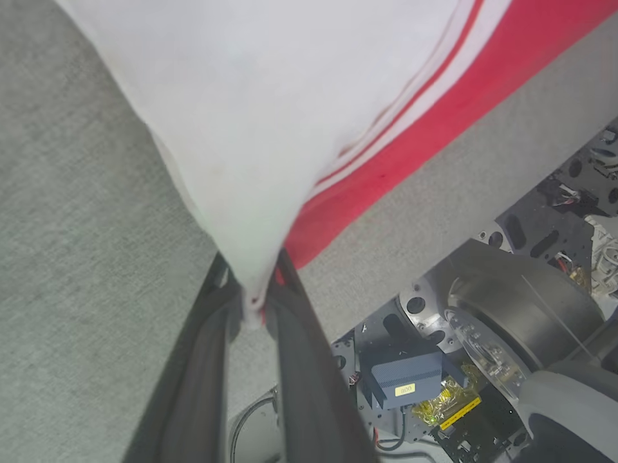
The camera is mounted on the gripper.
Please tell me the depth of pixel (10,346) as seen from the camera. From where the picture was taken, pixel (10,346) is about 4.4 inches away.
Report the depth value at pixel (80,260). In camera coordinates, pixel (80,260) has a depth of 4.4 inches.
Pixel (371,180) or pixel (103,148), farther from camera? Ranking pixel (371,180) and pixel (103,148) by depth, the farther comes out as pixel (371,180).
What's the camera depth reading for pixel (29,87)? The range from the camera to pixel (29,87) is 3.4 inches.
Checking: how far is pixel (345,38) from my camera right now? In camera coordinates, pixel (345,38) has a depth of 4.4 inches.
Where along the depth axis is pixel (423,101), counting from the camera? From the lens, pixel (423,101) is about 5.1 inches away.
